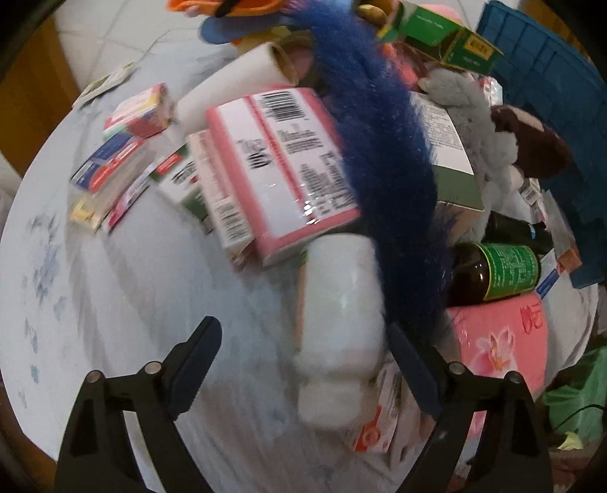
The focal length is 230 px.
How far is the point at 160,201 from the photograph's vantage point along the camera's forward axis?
17.4cm

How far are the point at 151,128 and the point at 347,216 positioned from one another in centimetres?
23.1

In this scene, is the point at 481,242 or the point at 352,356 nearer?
the point at 352,356

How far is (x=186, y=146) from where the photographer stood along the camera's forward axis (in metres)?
0.179

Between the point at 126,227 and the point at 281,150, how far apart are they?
0.155m

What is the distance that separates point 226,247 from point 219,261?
1.68 inches

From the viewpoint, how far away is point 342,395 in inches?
3.66

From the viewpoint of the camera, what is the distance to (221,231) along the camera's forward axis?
12.4 cm

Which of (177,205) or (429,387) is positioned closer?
(429,387)

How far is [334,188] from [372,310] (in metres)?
0.070

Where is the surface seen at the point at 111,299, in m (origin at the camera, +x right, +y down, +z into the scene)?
(-0.158, 0.037, 0.141)

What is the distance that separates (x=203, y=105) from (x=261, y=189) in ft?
0.301

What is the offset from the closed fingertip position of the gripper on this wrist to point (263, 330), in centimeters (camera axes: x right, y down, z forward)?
(-2.5, 1.5, 1.4)

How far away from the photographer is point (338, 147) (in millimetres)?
134

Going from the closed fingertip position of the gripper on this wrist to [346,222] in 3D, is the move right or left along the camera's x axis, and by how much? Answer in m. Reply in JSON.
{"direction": "right", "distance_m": 0.024}

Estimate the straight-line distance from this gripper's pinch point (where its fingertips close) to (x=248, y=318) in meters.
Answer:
0.040

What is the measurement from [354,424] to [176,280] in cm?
14.8

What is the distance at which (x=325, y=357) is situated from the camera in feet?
0.316

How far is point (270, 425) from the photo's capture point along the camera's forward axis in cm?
12.1

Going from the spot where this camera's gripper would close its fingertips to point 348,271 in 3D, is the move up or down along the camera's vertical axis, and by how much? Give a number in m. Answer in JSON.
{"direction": "up", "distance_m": 0.027}

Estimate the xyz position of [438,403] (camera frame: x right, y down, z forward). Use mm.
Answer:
(44, 48, 54)

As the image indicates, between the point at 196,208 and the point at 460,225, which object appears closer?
the point at 460,225

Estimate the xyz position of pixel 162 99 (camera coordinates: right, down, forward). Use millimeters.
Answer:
(-170, -188, 195)

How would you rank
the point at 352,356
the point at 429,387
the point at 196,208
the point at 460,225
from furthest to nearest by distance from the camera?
the point at 196,208, the point at 460,225, the point at 352,356, the point at 429,387

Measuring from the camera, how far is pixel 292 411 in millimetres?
126

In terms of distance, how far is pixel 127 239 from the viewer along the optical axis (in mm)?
160

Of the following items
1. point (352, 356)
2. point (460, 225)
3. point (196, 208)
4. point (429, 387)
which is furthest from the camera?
point (196, 208)
